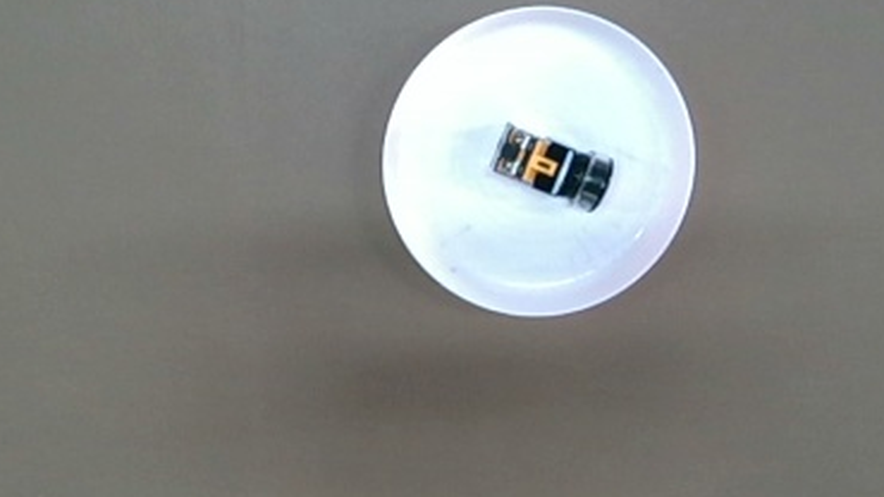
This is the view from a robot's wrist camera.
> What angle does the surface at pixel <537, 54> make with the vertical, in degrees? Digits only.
86
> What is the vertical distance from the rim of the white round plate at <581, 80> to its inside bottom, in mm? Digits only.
15
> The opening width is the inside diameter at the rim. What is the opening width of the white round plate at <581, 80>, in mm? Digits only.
175
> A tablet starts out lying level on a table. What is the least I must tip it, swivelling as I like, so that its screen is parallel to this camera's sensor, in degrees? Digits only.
12
